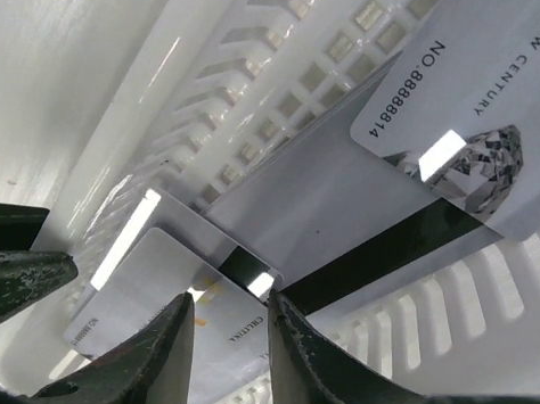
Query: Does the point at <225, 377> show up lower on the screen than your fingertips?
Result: yes
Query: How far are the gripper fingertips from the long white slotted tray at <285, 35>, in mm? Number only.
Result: 82
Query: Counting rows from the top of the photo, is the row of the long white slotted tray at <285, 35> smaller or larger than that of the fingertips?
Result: smaller
